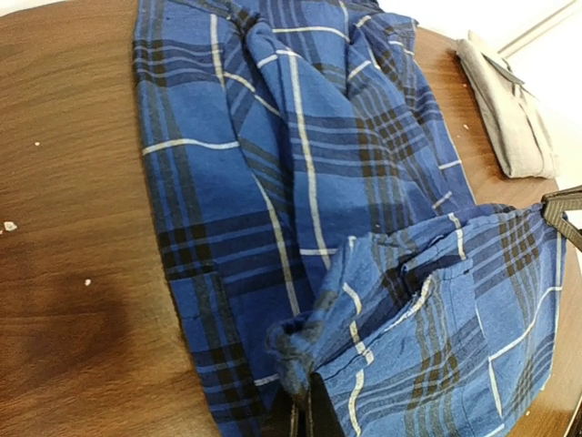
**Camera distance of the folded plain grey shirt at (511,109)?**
12.8 inches

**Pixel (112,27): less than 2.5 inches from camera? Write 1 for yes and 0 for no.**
0

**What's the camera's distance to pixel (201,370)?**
5.1 inches

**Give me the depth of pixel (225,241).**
5.7 inches

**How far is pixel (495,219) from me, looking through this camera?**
7.8 inches

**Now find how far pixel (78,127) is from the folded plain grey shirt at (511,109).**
18.3 inches

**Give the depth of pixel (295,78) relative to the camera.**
6.8 inches

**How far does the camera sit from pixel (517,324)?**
7.2 inches

